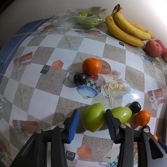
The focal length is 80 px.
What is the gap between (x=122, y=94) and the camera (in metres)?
0.161

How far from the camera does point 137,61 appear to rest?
19.6 cm

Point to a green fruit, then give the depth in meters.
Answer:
(93,117), 0.103 meters

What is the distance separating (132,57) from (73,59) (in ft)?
0.571

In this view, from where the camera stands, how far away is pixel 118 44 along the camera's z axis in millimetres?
216

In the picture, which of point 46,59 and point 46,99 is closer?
point 46,99

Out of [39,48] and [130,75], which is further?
[39,48]

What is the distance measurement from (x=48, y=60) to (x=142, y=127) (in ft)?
0.967

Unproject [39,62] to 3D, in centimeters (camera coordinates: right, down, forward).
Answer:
(-12.2, -5.8, 18.6)

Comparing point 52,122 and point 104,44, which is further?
point 104,44

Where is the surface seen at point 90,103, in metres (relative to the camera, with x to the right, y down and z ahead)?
(0.014, 0.040, 0.153)

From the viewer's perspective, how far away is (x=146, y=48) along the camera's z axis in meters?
0.215

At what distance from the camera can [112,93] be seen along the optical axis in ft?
0.529

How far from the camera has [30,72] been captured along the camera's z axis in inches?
6.93

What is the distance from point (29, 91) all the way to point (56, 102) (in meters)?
0.078

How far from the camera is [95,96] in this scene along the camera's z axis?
15.9 cm

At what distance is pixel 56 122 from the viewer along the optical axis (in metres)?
0.136

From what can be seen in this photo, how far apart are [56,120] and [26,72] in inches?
6.01

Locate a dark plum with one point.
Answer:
[80,78]
